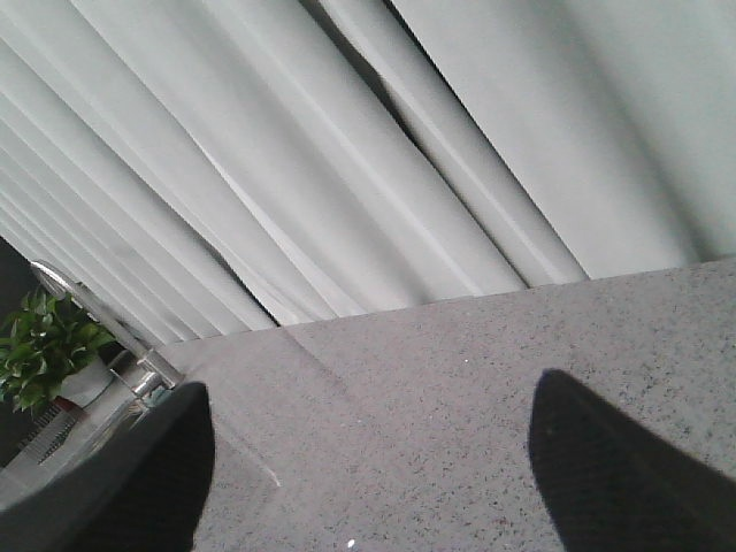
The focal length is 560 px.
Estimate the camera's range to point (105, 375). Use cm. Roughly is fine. 171cm
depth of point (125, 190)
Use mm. 1040mm
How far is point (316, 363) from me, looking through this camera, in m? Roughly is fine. 0.83m
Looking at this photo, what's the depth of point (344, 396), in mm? 696mm
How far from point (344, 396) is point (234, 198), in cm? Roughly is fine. 36cm
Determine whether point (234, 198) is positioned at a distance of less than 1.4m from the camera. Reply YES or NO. YES
